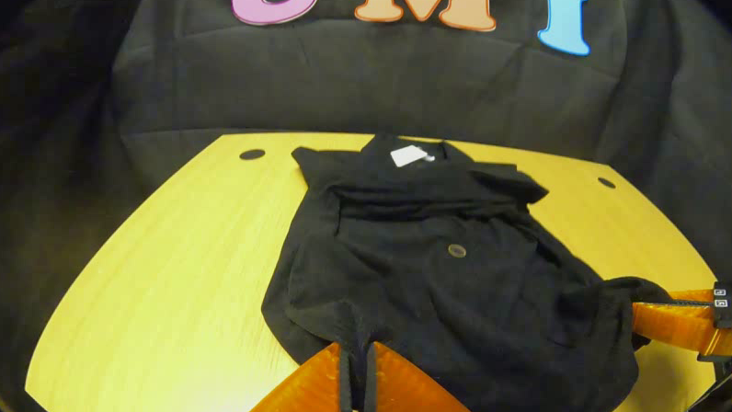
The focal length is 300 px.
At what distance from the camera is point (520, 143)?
0.711 meters

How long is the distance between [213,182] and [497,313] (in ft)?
1.455

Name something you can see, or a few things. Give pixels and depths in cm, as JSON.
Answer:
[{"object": "yellow table", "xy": [170, 323], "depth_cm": 20.3}, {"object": "black garment", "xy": [455, 286], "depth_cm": 24.5}]

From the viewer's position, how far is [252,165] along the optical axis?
0.487 meters

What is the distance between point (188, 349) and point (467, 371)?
0.228 m

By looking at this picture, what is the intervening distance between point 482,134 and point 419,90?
8.33 inches

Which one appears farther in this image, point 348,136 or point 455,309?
point 348,136

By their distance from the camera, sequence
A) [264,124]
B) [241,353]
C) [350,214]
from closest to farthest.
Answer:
[241,353] → [350,214] → [264,124]

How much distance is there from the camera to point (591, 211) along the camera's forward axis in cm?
40.6

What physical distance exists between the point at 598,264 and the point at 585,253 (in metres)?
0.027

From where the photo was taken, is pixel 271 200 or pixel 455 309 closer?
pixel 455 309

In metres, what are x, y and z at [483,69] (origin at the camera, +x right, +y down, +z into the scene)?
(0.288, -0.389, 0.609)

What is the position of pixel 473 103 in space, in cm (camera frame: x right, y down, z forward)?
(26.9, -29.8, 66.3)

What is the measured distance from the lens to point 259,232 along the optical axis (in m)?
0.326

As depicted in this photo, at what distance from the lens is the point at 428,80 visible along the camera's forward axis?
2.099 feet

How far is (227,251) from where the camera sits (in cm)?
29.3

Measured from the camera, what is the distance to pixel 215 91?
0.656 m

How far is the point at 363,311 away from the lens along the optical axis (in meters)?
0.223
